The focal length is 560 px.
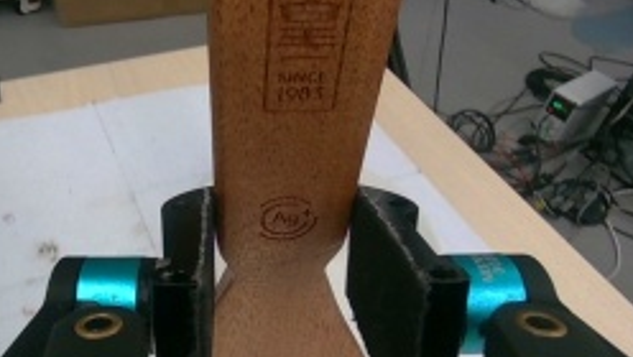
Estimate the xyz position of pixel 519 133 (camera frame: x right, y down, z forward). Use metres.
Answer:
(0.577, -0.126, 1.734)

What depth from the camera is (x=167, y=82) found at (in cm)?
60.8

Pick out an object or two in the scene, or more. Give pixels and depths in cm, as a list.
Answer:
- wooden spatula (299, 164): 9.6 cm

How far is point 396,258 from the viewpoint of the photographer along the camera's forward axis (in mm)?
86

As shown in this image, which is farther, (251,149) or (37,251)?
(37,251)

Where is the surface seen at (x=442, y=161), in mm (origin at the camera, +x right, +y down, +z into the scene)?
(122, -15, 582)

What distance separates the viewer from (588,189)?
5.070 feet

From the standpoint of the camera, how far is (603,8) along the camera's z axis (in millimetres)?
2458

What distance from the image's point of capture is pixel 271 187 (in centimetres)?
9.8

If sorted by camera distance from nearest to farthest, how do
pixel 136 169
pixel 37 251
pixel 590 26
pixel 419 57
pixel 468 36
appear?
pixel 37 251 < pixel 136 169 < pixel 419 57 < pixel 468 36 < pixel 590 26

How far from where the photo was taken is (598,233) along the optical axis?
1486mm

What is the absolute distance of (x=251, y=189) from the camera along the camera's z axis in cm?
9.7

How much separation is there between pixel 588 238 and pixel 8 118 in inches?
53.82

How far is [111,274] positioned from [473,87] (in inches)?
75.44

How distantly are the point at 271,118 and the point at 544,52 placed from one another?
2232mm

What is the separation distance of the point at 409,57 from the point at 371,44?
195.7cm

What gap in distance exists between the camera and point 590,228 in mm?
1497

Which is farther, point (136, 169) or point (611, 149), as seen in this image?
point (611, 149)
